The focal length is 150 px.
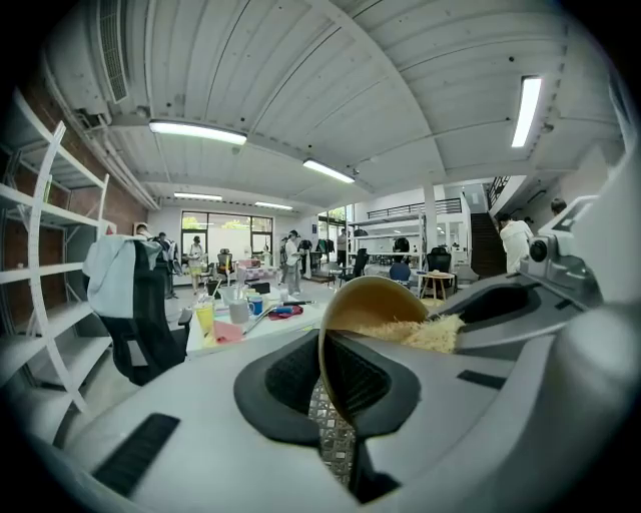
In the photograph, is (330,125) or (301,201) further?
(301,201)

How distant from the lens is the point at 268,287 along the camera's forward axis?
1095 mm

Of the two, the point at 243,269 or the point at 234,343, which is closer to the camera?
the point at 234,343

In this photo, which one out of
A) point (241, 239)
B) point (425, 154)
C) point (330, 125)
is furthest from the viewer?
point (241, 239)

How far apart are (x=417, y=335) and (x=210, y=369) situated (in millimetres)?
651

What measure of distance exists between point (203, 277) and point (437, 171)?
719.1 centimetres

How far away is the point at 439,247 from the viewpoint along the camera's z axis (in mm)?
2703

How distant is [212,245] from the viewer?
4.34 m

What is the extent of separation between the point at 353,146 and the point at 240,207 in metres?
4.18

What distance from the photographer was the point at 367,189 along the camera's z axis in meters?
3.77

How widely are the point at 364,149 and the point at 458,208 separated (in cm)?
485.5

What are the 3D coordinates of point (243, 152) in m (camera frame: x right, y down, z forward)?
(-1.405, -1.883, 2.271)

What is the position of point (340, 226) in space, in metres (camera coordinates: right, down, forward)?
(0.679, -1.009, 5.221)

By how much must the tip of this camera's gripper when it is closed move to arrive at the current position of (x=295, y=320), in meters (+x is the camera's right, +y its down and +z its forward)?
(-0.122, 0.246, 0.551)

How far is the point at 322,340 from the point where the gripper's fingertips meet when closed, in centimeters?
1.9

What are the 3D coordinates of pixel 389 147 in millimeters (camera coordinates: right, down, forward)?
(1205, -1905, 2195)

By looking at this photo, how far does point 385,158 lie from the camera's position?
253.5 centimetres

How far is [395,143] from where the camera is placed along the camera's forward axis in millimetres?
2055

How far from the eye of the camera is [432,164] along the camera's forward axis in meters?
2.45

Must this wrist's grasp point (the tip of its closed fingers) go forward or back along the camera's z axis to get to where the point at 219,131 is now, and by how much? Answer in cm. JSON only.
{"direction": "forward", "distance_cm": 116.0}

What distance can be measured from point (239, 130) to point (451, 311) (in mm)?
2851

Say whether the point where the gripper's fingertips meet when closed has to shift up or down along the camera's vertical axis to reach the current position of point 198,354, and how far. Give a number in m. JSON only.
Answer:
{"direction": "down", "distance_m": 0.278}

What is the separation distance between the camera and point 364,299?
5.25 inches

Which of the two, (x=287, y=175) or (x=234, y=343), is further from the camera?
(x=287, y=175)

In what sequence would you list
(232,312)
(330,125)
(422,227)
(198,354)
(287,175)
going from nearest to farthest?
(198,354), (232,312), (330,125), (422,227), (287,175)

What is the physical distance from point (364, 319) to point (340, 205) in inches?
193.19

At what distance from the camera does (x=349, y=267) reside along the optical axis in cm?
379.9
